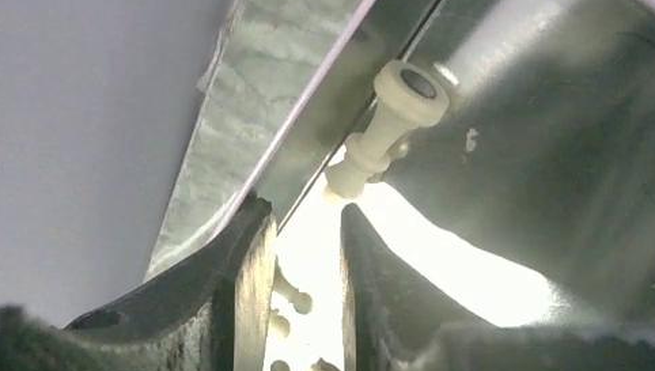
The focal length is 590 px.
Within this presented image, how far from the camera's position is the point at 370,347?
0.219 feet

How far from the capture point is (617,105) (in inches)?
5.45

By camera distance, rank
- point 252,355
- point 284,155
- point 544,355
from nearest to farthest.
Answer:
point 544,355
point 252,355
point 284,155

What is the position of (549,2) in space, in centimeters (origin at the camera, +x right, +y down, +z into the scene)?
(5.4, -4.5, 13.9)

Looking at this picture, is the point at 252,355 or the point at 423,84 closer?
the point at 252,355

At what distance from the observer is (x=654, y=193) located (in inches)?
5.51

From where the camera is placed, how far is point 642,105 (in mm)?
136

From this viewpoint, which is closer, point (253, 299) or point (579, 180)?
point (253, 299)

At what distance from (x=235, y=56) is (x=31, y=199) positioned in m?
0.081

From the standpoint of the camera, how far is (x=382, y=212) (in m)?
0.173

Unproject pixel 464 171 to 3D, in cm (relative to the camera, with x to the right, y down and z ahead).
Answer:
(3.7, -0.4, 15.9)

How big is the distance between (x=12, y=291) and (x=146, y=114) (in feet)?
0.251

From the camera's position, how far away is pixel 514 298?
16.3cm

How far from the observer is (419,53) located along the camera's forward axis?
15.5 cm

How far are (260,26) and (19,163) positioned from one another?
8.4cm

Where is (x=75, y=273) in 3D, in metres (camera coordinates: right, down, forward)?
(-0.098, 0.034, 0.232)

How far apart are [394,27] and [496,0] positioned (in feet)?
0.089

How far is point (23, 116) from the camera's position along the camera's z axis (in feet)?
0.552

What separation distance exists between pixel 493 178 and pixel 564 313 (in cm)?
4.0

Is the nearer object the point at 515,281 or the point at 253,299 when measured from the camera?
the point at 253,299

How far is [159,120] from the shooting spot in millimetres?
223

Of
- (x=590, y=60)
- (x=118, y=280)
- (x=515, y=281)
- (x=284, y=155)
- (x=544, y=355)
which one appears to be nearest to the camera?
(x=544, y=355)

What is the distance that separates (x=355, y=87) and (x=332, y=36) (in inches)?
0.71
